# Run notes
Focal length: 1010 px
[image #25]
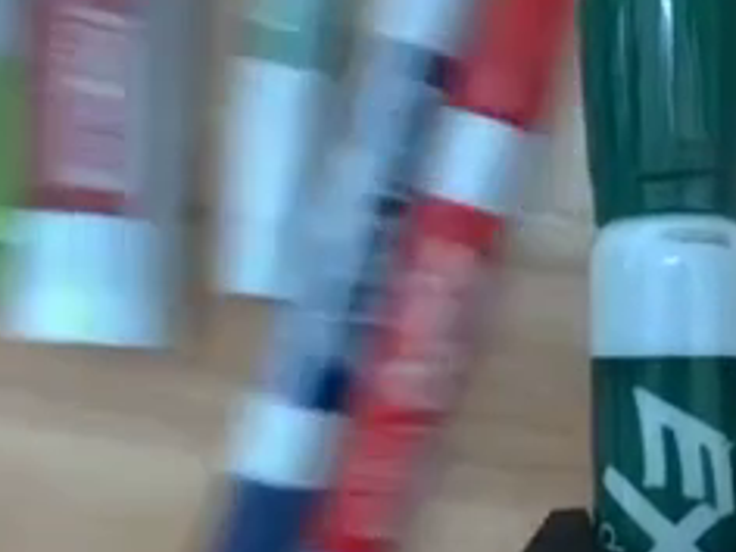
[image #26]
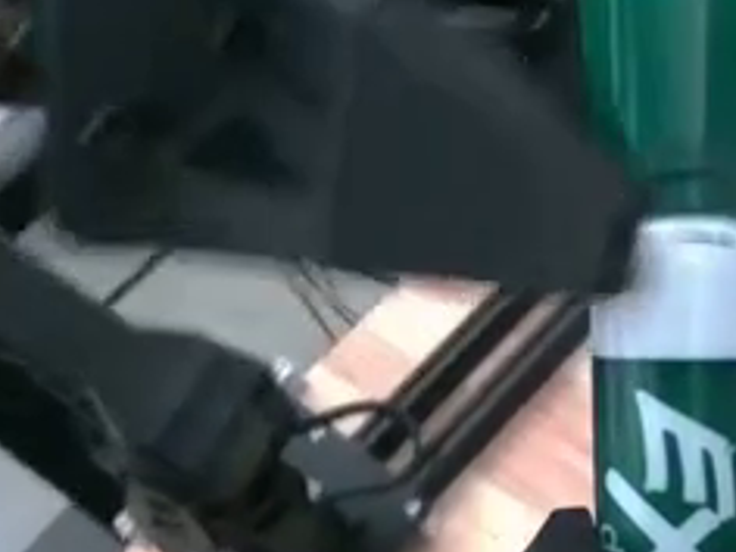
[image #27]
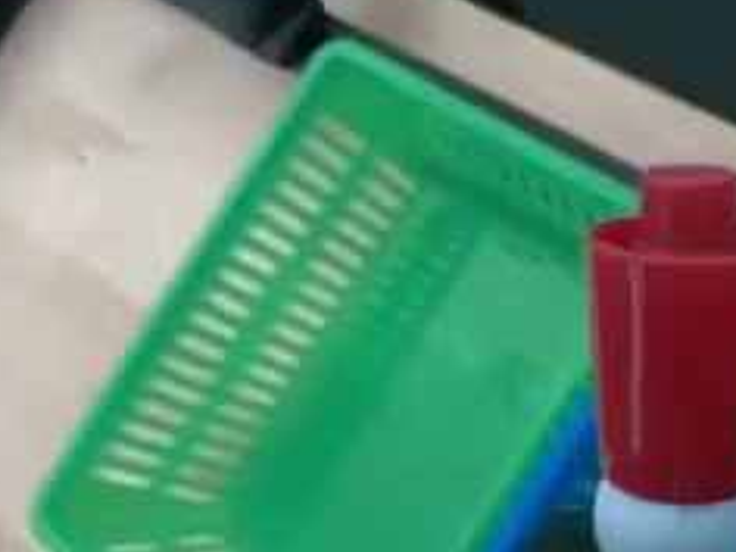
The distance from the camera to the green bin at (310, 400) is 31.2 cm.
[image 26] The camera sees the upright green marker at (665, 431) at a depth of 8.7 cm.
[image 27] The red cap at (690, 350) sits 8.0 cm from the camera.
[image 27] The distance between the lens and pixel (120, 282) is 37.2 cm.
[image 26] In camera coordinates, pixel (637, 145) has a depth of 9.3 cm.
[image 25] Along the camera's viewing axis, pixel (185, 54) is 14.9 cm out.
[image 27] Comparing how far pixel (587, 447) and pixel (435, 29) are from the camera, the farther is pixel (435, 29).
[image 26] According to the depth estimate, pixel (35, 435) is 97.2 cm from the camera.
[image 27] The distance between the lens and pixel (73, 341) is 37.5 cm.
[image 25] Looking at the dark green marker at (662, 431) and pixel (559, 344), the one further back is pixel (559, 344).
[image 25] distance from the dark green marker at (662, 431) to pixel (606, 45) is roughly 3.7 cm
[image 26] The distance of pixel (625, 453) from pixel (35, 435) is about 94.6 cm.
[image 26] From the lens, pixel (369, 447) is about 60.9 cm away.
